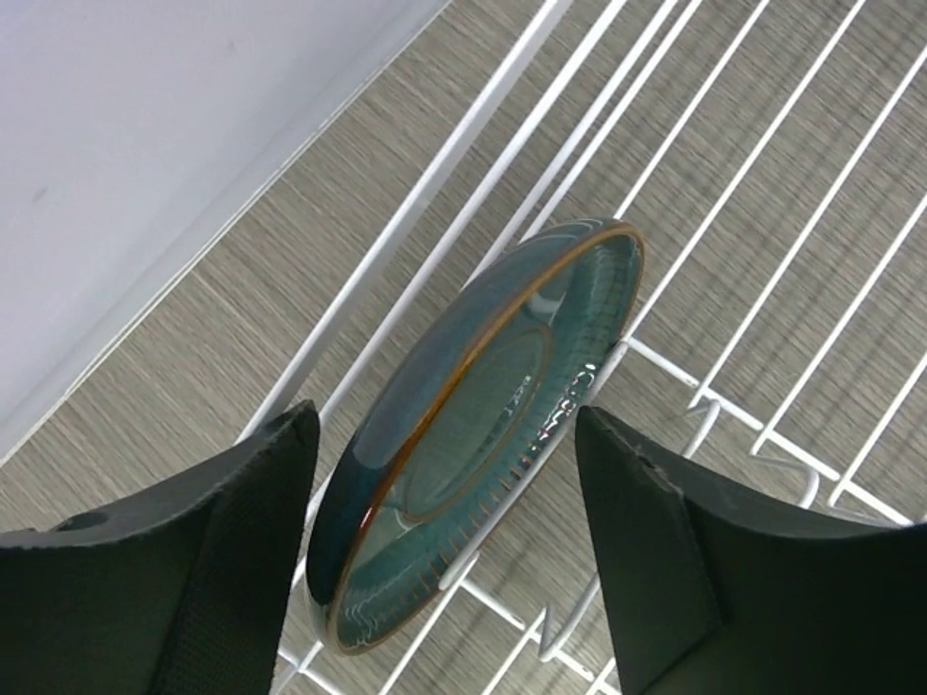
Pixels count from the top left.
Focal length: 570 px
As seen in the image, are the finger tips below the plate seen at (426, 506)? No.
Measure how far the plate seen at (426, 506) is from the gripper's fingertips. It's 41mm.
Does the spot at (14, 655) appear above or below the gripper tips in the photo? In the photo, the spot at (14, 655) is below the gripper tips.
